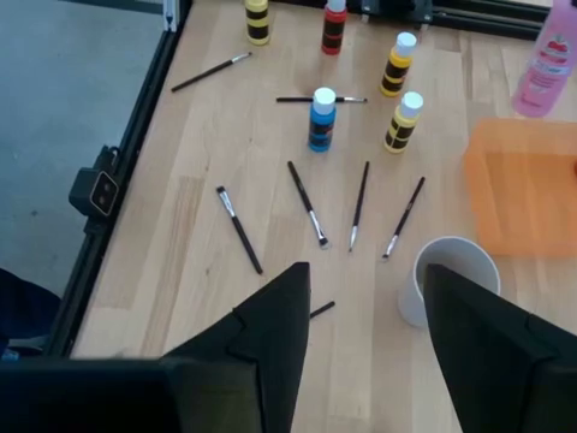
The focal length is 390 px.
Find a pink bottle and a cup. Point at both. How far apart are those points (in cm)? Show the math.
Pink bottle: pixel (575, 17), depth: about 39.0 cm
Cup: pixel (452, 251), depth: about 40.9 cm
Difference across the image: about 26.6 cm
Depth difference = 40.9 - 39.0 = 1.9 cm
Straight-line distance = sqrt(difference across the image^2 + depth difference^2) = sqrt(26.6^2 + 1.9^2) = 26.7 cm
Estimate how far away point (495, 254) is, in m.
0.52
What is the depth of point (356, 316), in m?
0.47
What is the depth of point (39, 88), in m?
1.56
